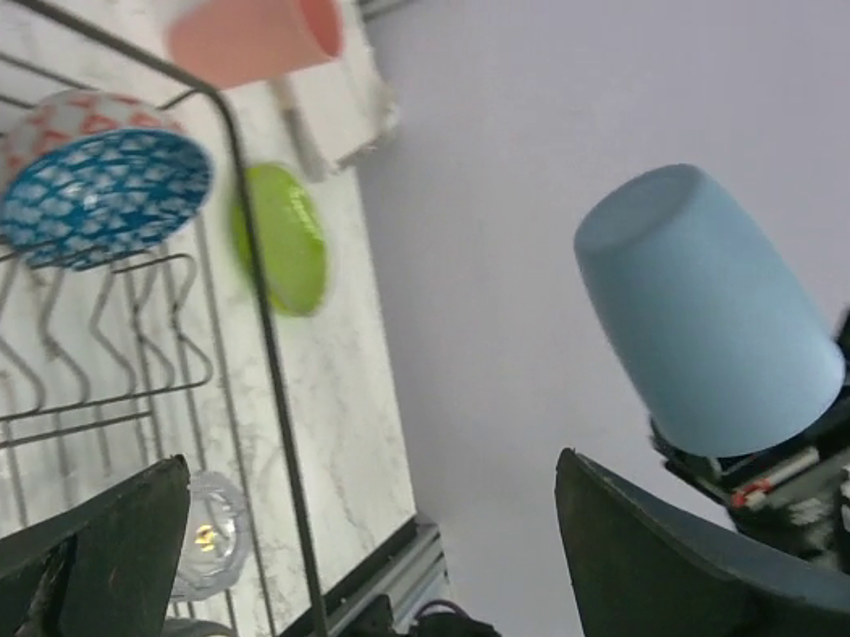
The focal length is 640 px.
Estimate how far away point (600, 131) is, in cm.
76.6
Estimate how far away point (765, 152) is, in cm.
70.0
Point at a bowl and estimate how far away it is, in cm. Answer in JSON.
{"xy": [107, 177], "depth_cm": 32.1}
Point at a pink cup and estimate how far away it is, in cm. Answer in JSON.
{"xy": [230, 41], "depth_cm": 50.8}
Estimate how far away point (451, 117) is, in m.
0.84
